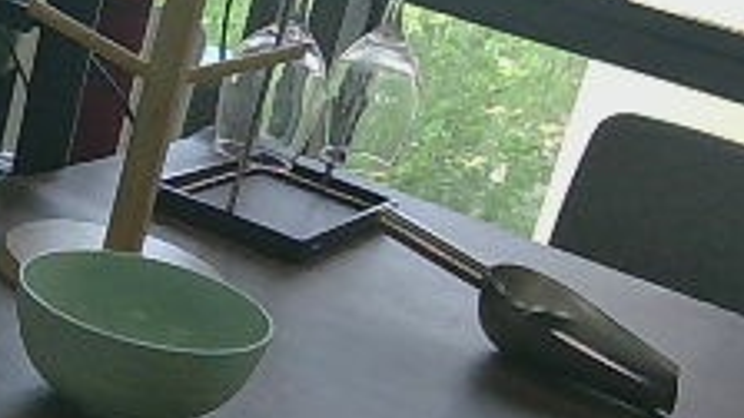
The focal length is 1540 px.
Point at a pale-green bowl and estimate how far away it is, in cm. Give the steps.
Pixel: (144, 373)
Endpoints: (18, 316), (256, 364)
Apparent span = √((256 − 18)² + (364 − 316)²) = 243 px
Actual span ≈ 11.8 cm
Depth = focal length × actual span ÷ apparent span = 1540 × 11.8 ÷ 243 = 74.8 cm
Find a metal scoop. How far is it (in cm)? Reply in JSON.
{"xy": [543, 323], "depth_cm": 99.7}
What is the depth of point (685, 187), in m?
2.23
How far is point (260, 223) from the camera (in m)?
1.16
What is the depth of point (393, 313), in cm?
106.1
